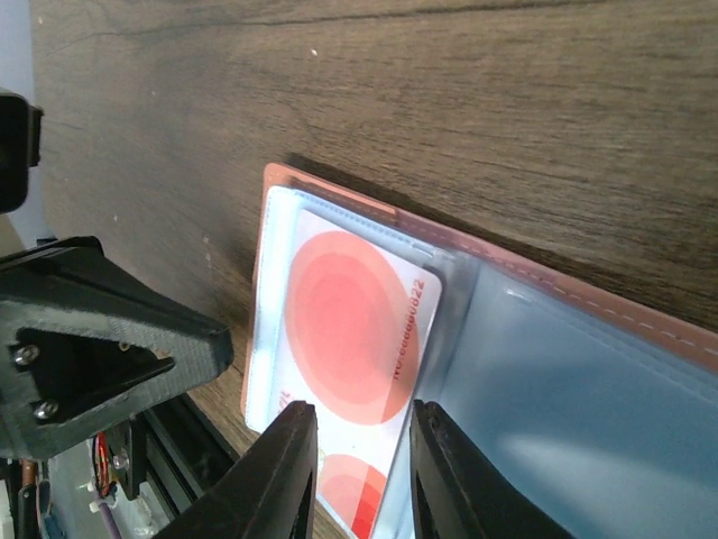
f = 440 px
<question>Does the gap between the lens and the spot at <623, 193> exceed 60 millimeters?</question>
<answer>yes</answer>
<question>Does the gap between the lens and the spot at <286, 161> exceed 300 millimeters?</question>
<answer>no</answer>
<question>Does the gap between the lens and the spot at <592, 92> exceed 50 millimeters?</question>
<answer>yes</answer>
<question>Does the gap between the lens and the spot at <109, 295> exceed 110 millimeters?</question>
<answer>yes</answer>
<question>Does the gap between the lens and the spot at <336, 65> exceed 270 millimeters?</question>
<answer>no</answer>
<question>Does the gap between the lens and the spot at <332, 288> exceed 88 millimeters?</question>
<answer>yes</answer>
